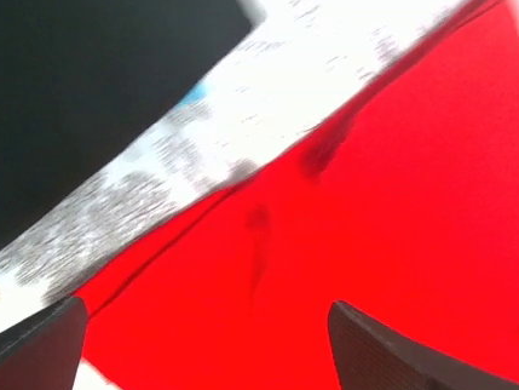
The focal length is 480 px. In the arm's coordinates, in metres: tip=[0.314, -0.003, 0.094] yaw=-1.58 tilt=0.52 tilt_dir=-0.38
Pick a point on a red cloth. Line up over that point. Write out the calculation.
Red cloth: pixel (432, 207)
Where the gripper would land: (169, 228)
Error right in the image ≈ 0.131 m
Error up in the image ≈ 0.005 m
Image right, in the arm's axes = (cos(yaw), sin(yaw)) = (cos(-1.58), sin(-1.58)) = (-0.009, -1.000)
Image up, in the arm's axes = (-sin(yaw), cos(yaw)) = (1.000, -0.009)
Move = error right * image right + error up * image up = 0.131 * (-0.009, -1.000) + 0.005 * (1.000, -0.009) = (0.004, -0.131) m
New position = tip + move = (0.314, -0.003) + (0.004, -0.131) = (0.318, -0.134) m
Distance to move = sqrt(0.004^2 + (-0.131)^2) = 0.131 m
Lined up already (within 0.02 m)? 0.131 >= 0.02, so no
